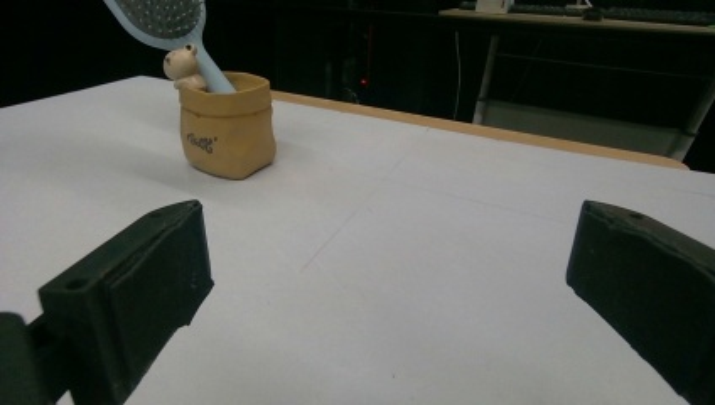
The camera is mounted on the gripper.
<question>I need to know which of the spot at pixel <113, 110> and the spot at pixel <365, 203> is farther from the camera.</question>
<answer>the spot at pixel <113, 110></answer>
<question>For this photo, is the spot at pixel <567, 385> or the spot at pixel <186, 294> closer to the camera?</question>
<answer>the spot at pixel <186, 294></answer>
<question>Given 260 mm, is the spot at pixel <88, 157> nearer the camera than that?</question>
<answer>no</answer>
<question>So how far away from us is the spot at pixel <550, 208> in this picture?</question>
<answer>about 302 mm</answer>
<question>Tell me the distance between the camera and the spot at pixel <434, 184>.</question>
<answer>about 329 mm</answer>
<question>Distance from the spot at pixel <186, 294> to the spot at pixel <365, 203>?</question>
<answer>about 226 mm</answer>
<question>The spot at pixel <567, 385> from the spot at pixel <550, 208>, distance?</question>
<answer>about 168 mm</answer>
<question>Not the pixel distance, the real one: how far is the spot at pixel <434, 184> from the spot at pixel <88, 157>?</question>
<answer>about 329 mm</answer>
